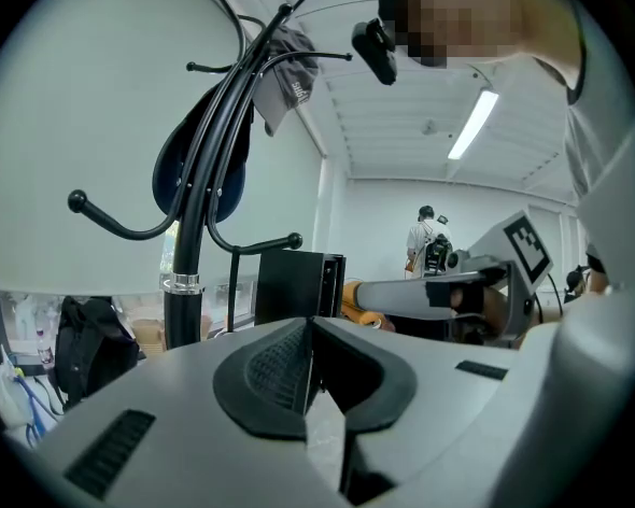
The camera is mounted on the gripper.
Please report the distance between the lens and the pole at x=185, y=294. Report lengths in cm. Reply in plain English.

The pole at x=185, y=294 sits 15.4 cm from the camera.

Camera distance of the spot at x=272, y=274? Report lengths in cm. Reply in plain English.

The spot at x=272, y=274 has a depth from the camera of 80.7 cm.

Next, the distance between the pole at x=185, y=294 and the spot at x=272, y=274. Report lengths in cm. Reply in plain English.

As the crow flies, the pole at x=185, y=294 to the spot at x=272, y=274 is 66.0 cm.

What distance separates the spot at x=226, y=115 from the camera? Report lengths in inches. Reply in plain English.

The depth of the spot at x=226, y=115 is 6.5 in.

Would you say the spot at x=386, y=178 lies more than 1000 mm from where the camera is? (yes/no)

Yes

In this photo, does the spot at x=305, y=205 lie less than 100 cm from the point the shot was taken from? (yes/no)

No

